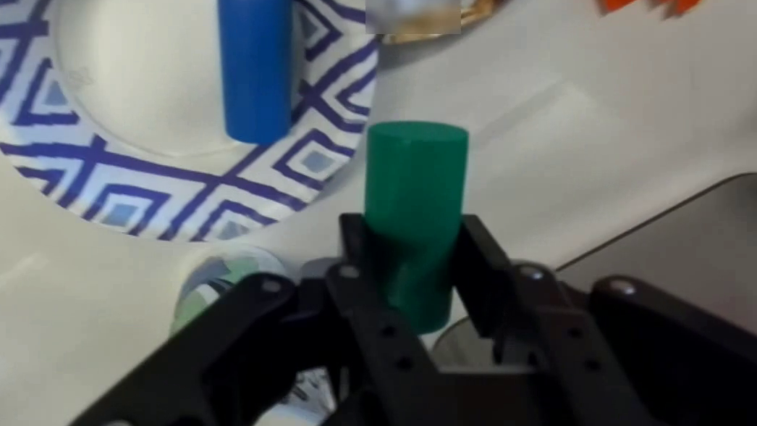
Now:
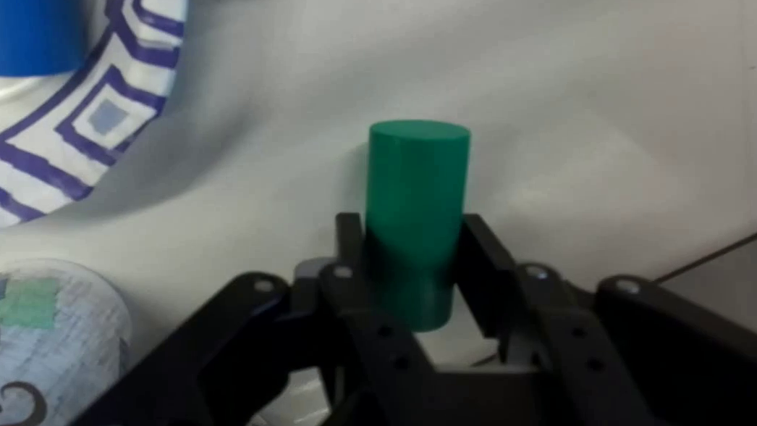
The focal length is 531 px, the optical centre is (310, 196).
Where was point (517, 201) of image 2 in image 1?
[544, 185]
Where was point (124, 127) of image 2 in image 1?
[331, 168]
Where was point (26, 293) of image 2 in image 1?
[239, 267]
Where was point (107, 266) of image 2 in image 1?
[274, 246]
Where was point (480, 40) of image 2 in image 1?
[526, 88]
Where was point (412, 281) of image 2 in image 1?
moved
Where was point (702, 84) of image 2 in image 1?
[664, 104]
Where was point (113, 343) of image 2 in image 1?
hidden
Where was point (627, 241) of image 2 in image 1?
[614, 206]
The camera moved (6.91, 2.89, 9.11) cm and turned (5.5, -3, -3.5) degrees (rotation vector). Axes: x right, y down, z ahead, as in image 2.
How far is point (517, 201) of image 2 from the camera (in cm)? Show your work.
Same point in image 1: (544, 185)
Lens distortion: small
Without the rotation = (544, 185) rotated by (-5.5, 3, 3.5) degrees = (578, 252)
Disparity in x = 578 - 517 = 61 px
Pixels from centre = 578 - 310 = 268 px
Depth = (focal length * move right - pixels from centre * move ahead) / disparity = (531 * 6.91 - 268 * 9.11) / 61 = (3669.21 - 2441.48) / 61 = 1227.73 / 61 = 20.1 cm
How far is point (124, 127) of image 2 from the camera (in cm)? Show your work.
Same point in image 1: (331, 168)
Lens distortion: small
Without the rotation = (331, 168) rotated by (-5.5, 3, 3.5) degrees = (359, 221)
Disparity in x = 359 - 124 = 235 px
Pixels from centre = 359 - 310 = 49 px
Depth = (focal length * move right - pixels from centre * move ahead) / disparity = (531 * 6.91 - 49 * 9.11) / 235 = (3669.21 - 446.39) / 235 = 3222.82 / 235 = 13.7 cm
